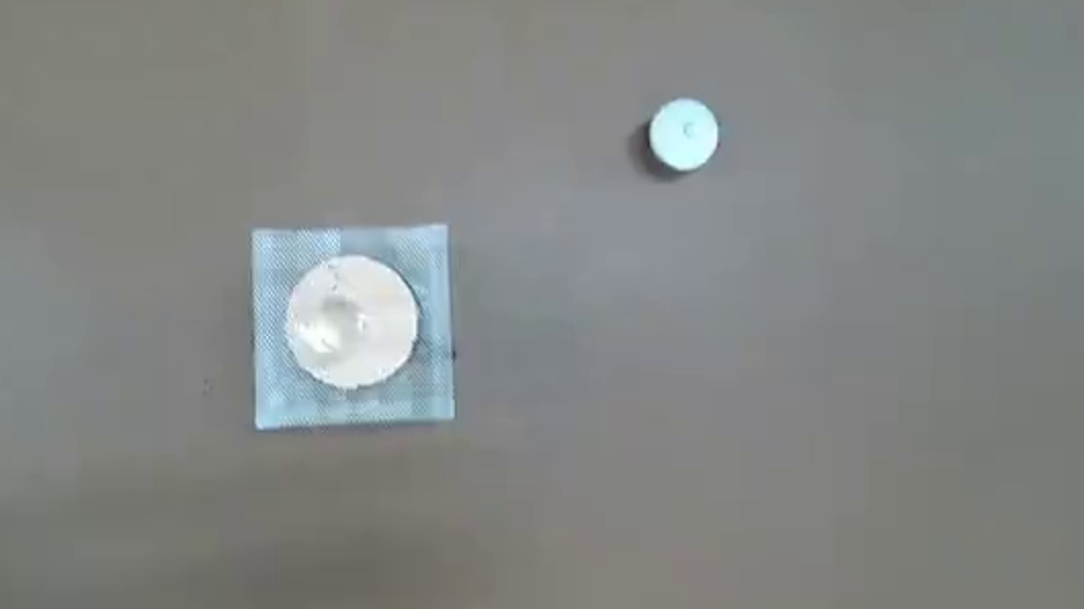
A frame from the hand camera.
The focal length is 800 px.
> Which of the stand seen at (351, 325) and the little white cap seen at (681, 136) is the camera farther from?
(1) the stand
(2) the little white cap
(2) the little white cap
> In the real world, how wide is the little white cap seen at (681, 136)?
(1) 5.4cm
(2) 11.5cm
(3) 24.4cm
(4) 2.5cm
(1) 5.4cm
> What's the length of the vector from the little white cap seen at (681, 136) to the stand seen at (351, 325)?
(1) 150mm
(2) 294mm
(2) 294mm
